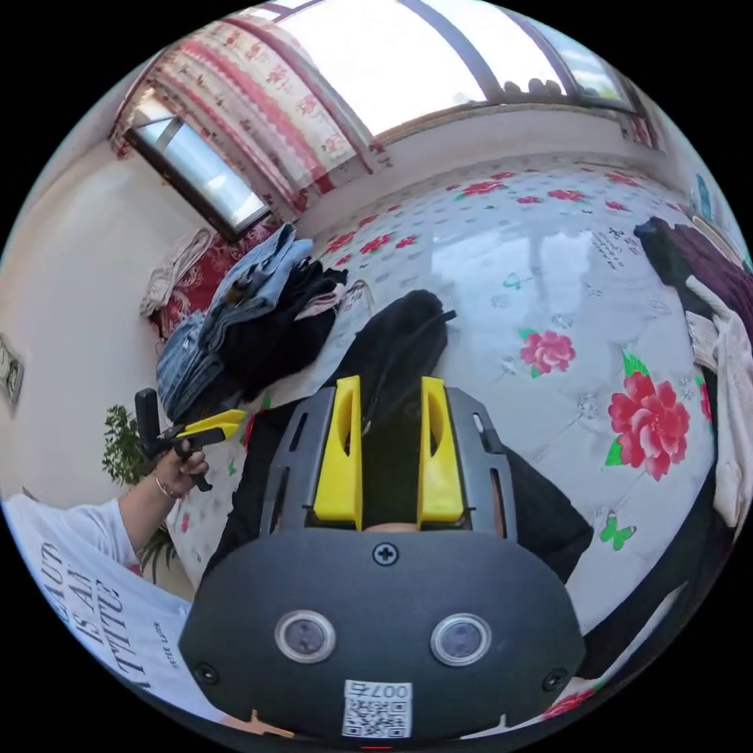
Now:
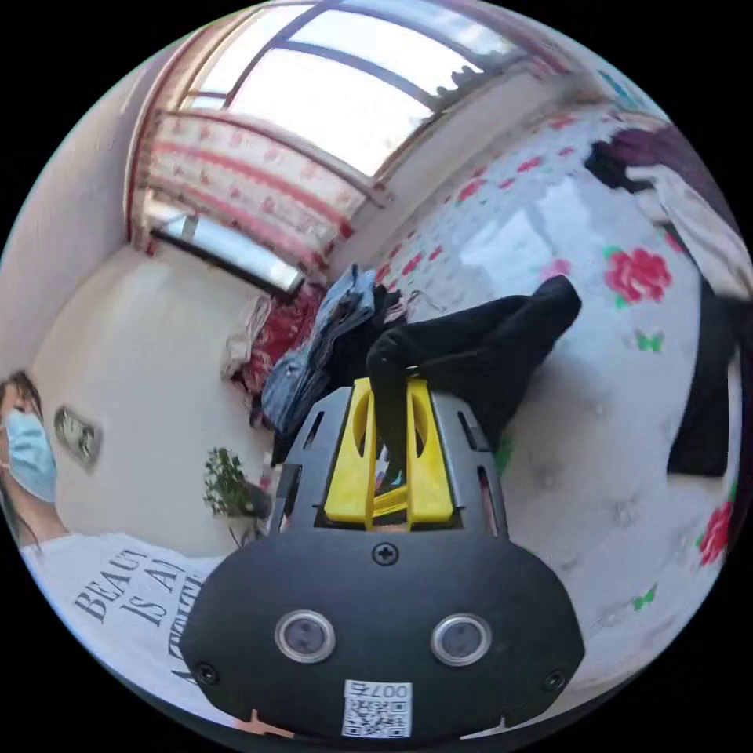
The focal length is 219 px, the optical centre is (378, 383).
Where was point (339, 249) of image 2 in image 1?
[312, 201]
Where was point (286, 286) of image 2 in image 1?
[236, 223]
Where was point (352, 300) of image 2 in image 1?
[254, 281]
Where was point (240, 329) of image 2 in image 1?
[167, 263]
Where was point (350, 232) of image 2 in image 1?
[328, 186]
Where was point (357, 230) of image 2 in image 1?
[336, 186]
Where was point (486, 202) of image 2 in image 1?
[494, 209]
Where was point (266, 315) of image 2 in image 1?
[201, 252]
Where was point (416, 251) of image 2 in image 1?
[388, 230]
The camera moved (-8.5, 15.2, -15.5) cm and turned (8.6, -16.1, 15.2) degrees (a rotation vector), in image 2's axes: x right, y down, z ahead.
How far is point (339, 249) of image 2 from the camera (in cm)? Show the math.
Match in image 1: (312, 201)
Lens distortion: too large to triangulate
Estimated depth ≈ 156.2 cm
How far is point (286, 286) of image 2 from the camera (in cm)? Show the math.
Match in image 1: (236, 223)
Lens distortion: too large to triangulate
Estimated depth ≈ 160.5 cm
